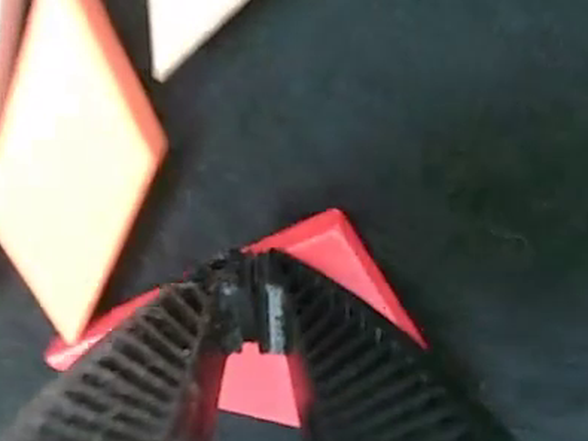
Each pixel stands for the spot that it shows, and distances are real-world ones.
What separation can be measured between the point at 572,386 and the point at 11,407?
11.8cm

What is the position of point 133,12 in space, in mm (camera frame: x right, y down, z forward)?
(-24, -32, 101)

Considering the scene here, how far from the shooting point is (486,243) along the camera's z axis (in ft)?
0.397

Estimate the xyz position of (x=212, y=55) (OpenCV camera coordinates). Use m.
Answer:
(-0.013, -0.026, 0.104)

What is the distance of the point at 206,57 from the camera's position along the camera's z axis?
10.4cm

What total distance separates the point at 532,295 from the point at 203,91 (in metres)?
0.071

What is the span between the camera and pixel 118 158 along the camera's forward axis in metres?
0.108

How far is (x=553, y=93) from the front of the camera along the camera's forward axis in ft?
0.344

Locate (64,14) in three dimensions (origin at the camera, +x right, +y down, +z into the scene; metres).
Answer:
(-0.033, -0.029, 0.095)

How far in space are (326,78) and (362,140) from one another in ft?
0.041

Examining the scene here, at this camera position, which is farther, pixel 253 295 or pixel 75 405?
pixel 253 295

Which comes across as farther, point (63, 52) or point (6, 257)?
point (6, 257)

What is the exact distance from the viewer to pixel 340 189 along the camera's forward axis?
4.58 inches

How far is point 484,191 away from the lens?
0.115 metres

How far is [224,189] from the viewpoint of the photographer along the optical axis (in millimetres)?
117

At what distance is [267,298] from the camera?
0.387 ft

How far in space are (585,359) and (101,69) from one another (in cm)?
10.5

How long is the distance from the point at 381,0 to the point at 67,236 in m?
0.066

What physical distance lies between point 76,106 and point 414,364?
0.063 metres

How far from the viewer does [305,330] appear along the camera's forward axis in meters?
0.107

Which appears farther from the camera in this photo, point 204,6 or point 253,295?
point 253,295
